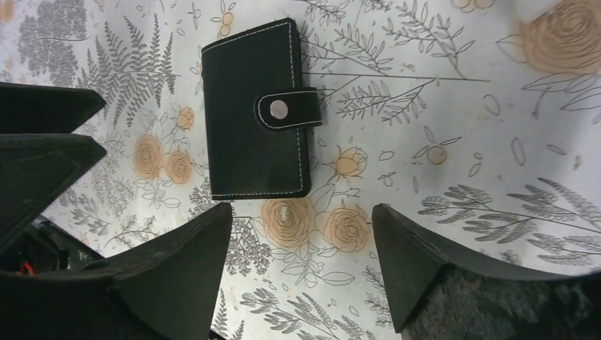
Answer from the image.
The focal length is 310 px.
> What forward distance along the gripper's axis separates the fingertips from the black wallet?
3.9 centimeters forward.
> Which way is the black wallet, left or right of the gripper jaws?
Left, I think.
